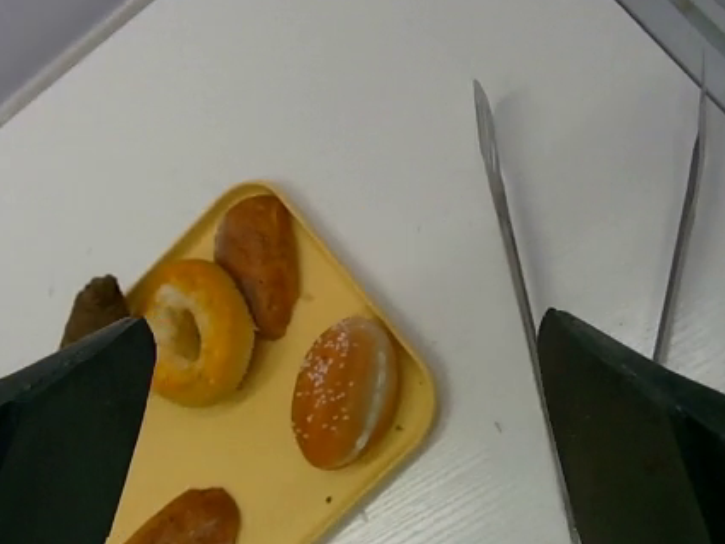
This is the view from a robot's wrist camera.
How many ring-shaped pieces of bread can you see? There is one ring-shaped piece of bread.
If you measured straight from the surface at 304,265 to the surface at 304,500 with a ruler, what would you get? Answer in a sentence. A string stretched from the surface at 304,265 to the surface at 304,500 would measure 14.3 cm.
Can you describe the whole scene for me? A white surface is seen from above, with a yellow tray on the left carrying a seeded bun, a bagel-like ring and other browned pieces of bread. On the right are two long, thin metal arms that look like a pair of tongs. Two dark gripper fingers reach in from the lower left and lower right.
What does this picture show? It shows a yellow tray holding several bread items on a white surface, with long thin metal pieces lying to the right and dark gripper fingers at the edges.
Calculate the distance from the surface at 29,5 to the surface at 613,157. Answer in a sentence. Measured in 3D, the distance from the surface at 29,5 to the surface at 613,157 is 49.5 cm.
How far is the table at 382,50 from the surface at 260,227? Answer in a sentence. From the table at 382,50 to the surface at 260,227 it is 15.0 cm.
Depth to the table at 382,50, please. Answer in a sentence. Relative to the camera, the table at 382,50 sits at a depth of 46.1 cm.
